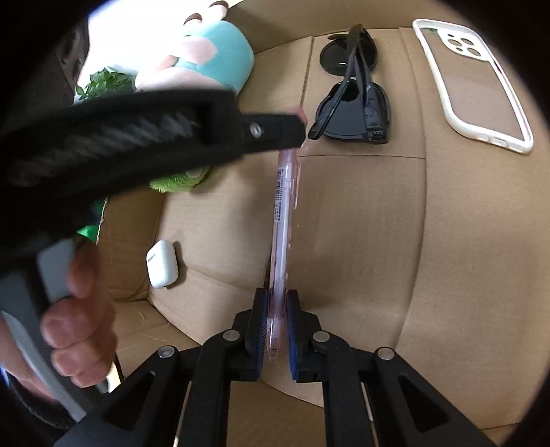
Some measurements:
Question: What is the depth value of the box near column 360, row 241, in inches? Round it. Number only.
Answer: 4

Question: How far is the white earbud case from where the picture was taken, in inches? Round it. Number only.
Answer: 7

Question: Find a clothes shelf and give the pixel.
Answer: Not in frame

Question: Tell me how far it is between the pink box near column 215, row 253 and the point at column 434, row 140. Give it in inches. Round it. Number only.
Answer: Not in the image

